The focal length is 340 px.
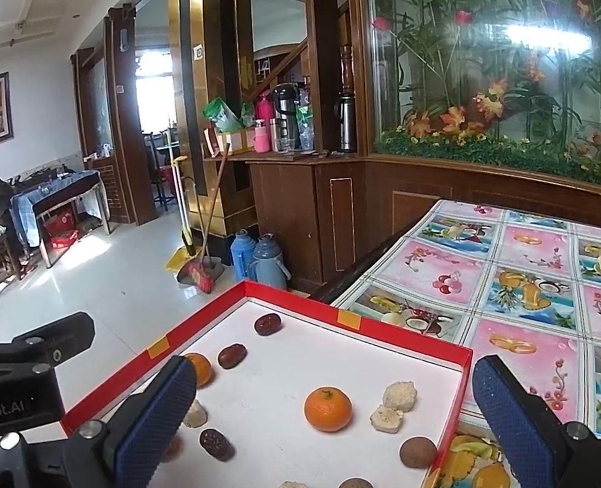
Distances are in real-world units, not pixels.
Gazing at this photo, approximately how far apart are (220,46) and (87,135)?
3222mm

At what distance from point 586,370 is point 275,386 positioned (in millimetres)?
310

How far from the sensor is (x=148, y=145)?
369.0cm

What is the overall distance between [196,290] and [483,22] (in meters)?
2.081

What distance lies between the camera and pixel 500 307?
1.154 ft

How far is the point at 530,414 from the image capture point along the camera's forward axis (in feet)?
0.208

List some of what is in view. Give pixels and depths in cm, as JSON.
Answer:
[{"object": "tray", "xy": [392, 336], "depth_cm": 29.8}, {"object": "orange", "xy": [328, 408], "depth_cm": 21.7}]

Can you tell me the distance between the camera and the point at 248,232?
203.1 centimetres

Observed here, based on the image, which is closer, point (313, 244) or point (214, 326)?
point (214, 326)

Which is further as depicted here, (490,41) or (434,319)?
(490,41)

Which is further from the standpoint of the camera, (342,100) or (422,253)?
(342,100)

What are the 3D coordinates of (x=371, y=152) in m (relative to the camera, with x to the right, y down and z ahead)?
(0.326, -0.431, 1.511)

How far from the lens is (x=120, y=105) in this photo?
9.769 feet

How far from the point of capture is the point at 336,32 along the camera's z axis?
4.900ft

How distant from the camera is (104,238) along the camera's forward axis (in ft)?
10.584

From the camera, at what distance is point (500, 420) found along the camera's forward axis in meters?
0.074

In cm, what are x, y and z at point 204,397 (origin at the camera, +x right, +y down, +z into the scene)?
(-8.5, 13.0, 26.1)

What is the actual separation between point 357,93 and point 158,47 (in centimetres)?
413.0
